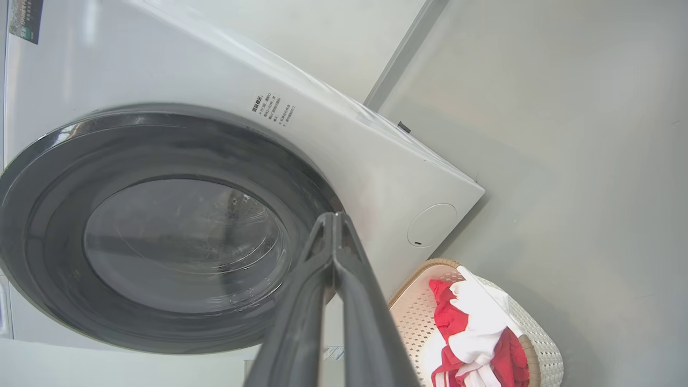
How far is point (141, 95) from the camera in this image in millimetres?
299

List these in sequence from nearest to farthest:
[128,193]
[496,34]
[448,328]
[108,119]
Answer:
[108,119] < [128,193] < [448,328] < [496,34]

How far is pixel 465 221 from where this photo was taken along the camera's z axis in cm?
57.6

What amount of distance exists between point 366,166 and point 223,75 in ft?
0.749

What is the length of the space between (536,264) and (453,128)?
1.311 ft

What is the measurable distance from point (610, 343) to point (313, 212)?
0.440 metres

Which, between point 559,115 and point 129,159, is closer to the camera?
point 129,159

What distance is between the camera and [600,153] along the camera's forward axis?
40.3 centimetres

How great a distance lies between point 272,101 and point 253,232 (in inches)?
9.40

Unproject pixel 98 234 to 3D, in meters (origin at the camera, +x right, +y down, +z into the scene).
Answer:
(-0.362, 0.031, 0.378)

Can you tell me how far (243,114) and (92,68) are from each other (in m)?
0.161

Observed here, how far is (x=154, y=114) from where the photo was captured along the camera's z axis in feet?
0.943

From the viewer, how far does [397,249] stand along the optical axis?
0.546 meters

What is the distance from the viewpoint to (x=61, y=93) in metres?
0.277

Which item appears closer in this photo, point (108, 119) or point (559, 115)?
point (108, 119)

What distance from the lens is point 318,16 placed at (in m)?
0.805

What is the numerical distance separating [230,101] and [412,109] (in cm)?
68.8

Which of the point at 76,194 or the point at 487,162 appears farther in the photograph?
the point at 487,162

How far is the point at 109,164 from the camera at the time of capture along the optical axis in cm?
31.2

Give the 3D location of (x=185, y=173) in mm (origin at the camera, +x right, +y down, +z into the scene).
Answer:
(-213, -54, 352)

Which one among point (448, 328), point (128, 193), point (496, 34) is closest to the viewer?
point (128, 193)

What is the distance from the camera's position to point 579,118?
1.451 ft

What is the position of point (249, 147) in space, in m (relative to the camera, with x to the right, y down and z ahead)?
(-0.119, -0.083, 0.333)
